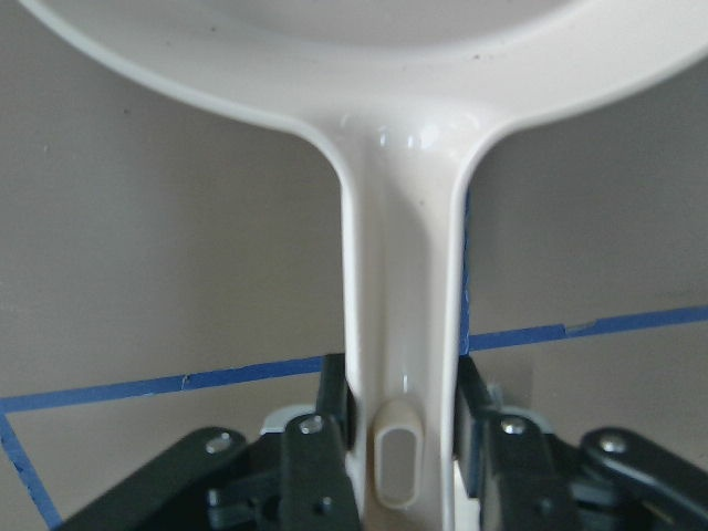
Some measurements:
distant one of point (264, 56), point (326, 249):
point (326, 249)
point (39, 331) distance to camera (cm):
22
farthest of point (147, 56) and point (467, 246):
point (467, 246)
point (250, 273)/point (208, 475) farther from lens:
point (250, 273)
